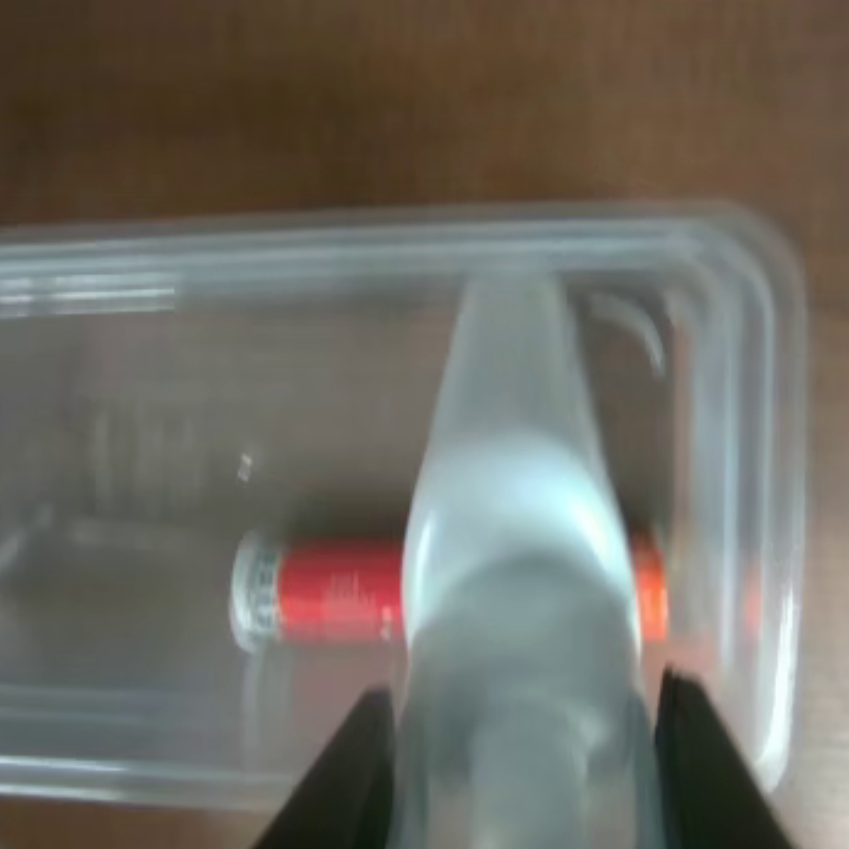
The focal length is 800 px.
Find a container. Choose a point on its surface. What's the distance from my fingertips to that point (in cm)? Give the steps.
Where the fingertips would meet: at (479, 731), depth ≈ 9.5 cm
Container: at (77, 403), depth ≈ 29.0 cm
Ahead = object depth - fingertip depth = 29.0 - 9.5 = 19.5 cm
Right of the fingertips ≈ -14.8 cm
Down from the fingertips ≈ -4.8 cm
Straight-line distance = √(ahead² + right² + down²) = √(19.5² + (-14.8)² + (-4.8)²) = 24.9 cm
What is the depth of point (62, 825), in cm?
32.1
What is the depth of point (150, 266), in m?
0.28
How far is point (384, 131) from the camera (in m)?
0.26
